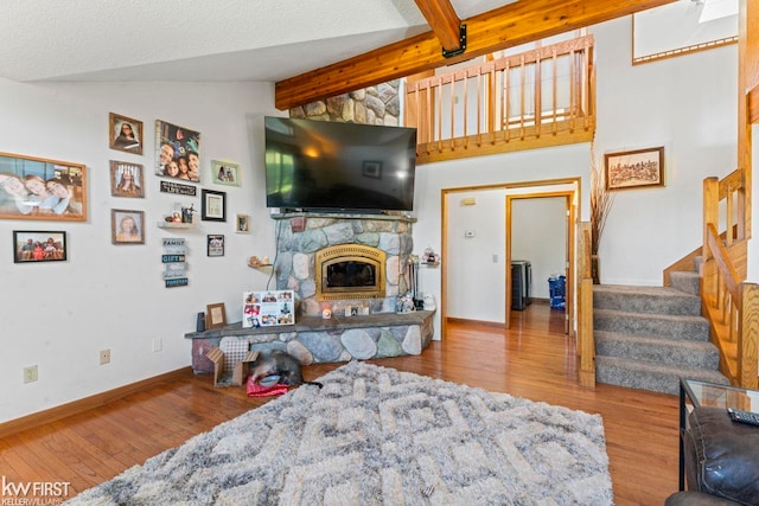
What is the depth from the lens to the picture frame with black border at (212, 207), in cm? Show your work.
Edge pixels: (213, 190), (213, 221)
Real size across the line of sight: about 30.1 cm
Size in pixels = 221 - 190 = 31 px
Focal length: about 340 px
Depth = focal length * real size / size in pixels = 340 * 30.1 / 31 = 330.1 cm
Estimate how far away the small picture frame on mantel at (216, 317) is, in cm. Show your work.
Edge pixels: (216, 303), (216, 327)
Real size across the line of sight: about 23.3 cm
Size in pixels = 327 - 303 = 24 px
Depth = focal length * real size / size in pixels = 340 * 23.3 / 24 = 330.1 cm
